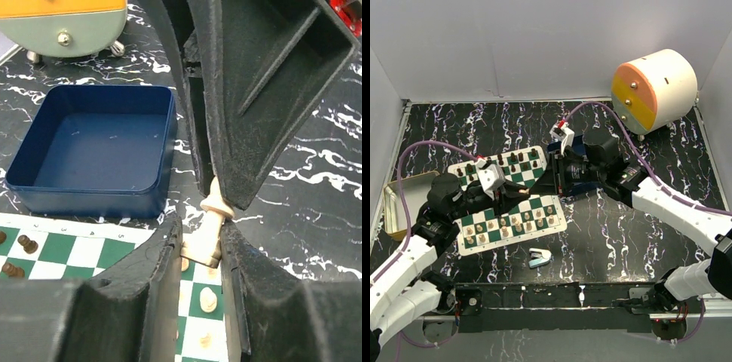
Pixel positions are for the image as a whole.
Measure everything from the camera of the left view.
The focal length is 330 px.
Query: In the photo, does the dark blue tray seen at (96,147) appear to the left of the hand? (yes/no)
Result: yes
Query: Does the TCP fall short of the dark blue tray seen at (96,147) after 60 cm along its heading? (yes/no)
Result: no
